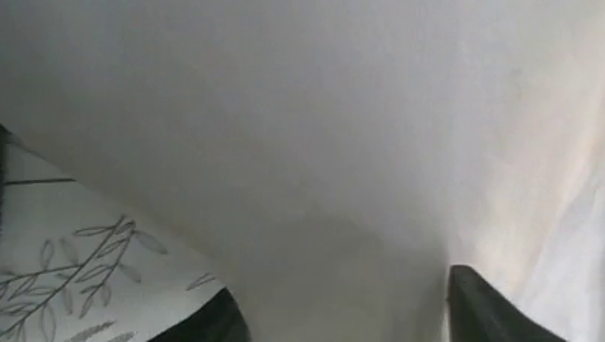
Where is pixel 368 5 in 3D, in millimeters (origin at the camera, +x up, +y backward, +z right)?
(36, -143, 15)

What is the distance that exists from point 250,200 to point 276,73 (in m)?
0.03

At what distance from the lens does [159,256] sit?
0.15 metres

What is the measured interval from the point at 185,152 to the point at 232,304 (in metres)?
0.04

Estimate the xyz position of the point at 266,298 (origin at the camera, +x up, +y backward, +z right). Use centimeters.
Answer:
(-3.1, -15.9, -0.8)

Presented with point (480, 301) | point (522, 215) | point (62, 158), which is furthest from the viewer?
point (522, 215)

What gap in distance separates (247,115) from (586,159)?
0.361 feet

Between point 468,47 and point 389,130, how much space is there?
0.091 ft

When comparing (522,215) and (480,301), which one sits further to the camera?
(522,215)

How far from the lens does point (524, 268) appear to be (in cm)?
18.9

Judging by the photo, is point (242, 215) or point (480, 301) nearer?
point (480, 301)

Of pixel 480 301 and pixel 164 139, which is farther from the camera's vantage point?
pixel 164 139

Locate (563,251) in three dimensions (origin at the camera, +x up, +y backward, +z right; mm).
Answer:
(-25, -196, 82)

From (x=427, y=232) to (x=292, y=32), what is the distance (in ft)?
0.21

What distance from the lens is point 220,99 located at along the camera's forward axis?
0.463 ft

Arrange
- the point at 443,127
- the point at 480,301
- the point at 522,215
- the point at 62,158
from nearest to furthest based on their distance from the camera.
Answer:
1. the point at 480,301
2. the point at 62,158
3. the point at 443,127
4. the point at 522,215

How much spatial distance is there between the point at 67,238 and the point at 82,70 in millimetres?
36

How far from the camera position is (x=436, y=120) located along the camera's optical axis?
0.16 meters

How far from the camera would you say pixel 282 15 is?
0.14m

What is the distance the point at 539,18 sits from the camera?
160mm

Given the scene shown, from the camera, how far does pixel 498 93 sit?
16.2cm

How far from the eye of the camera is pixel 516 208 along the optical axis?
0.18 metres

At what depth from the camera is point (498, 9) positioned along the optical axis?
0.15 meters
